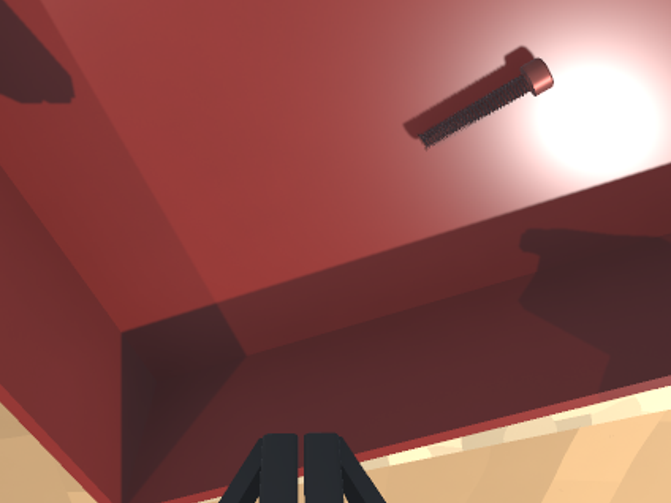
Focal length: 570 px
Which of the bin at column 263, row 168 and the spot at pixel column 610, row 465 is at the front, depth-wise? The bin at column 263, row 168, it seems.
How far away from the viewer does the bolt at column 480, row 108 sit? Roughly 162 millimeters from the viewpoint.
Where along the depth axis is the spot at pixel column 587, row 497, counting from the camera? Somewhere near 288 millimeters.
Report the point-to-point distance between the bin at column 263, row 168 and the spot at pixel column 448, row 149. About 57 millimeters, straight-line.
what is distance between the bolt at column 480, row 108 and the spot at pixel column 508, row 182 Straight line: 32 millimeters.
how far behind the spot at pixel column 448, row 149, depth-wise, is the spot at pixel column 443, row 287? My estimate is 29 millimeters.
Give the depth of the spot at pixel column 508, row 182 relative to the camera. About 184 millimeters from the camera.
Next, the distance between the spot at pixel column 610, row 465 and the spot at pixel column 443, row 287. Just about 145 millimeters.
